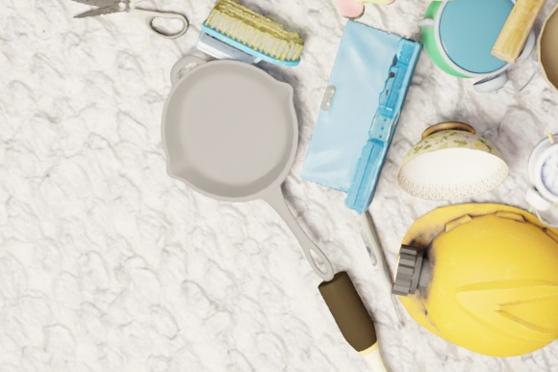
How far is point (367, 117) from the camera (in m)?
1.10
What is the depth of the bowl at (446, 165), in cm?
114.2
